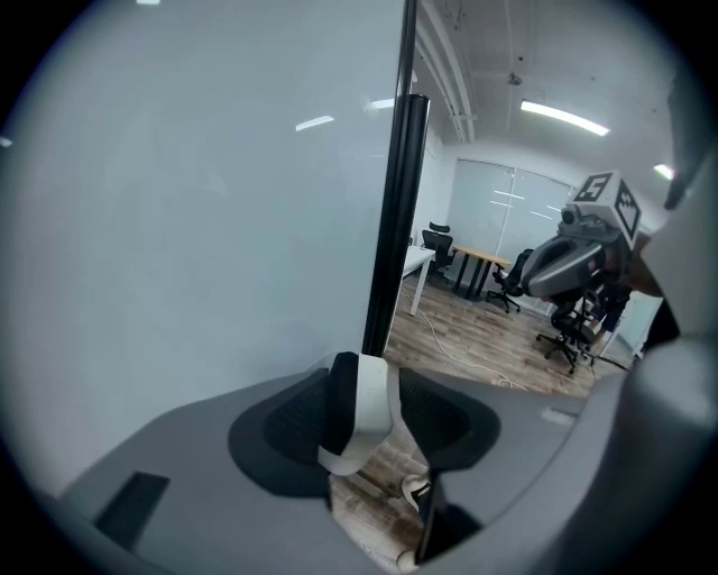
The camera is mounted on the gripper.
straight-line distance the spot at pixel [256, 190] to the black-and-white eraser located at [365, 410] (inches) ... 5
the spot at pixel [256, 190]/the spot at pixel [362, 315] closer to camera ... spot at pixel [256, 190]
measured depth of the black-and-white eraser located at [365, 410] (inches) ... 3
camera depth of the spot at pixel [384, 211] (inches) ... 5
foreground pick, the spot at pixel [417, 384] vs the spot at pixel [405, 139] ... spot at pixel [417, 384]
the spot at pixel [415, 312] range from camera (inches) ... 79
